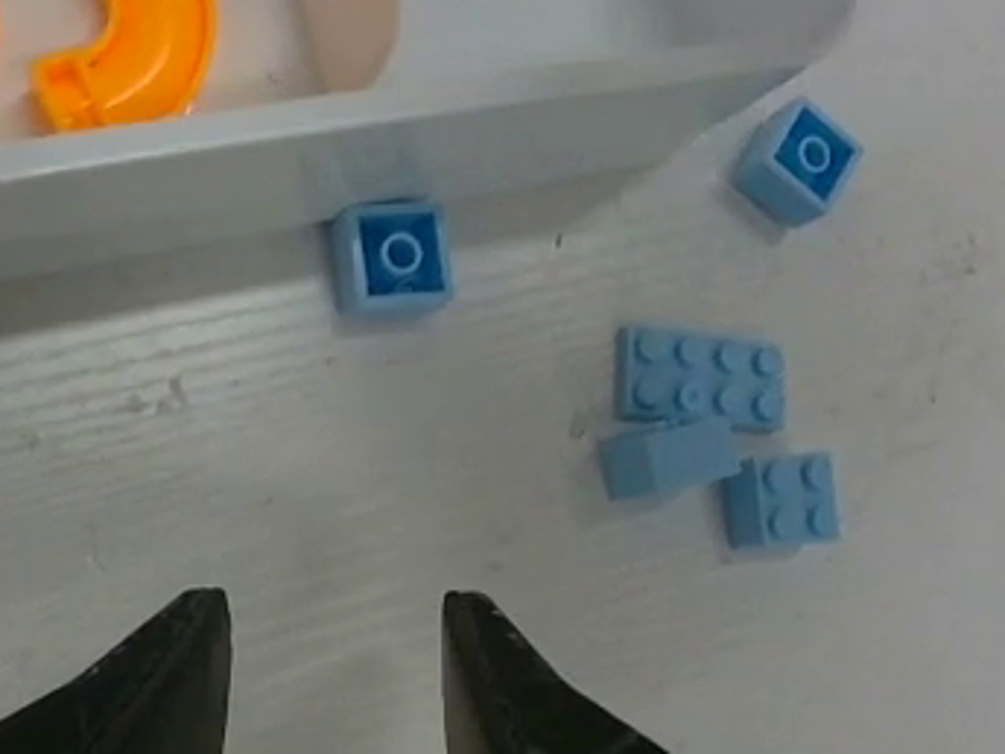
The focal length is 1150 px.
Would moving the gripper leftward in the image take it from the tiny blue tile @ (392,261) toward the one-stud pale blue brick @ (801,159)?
no
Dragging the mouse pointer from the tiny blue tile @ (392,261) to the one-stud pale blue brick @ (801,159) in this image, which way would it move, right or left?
right
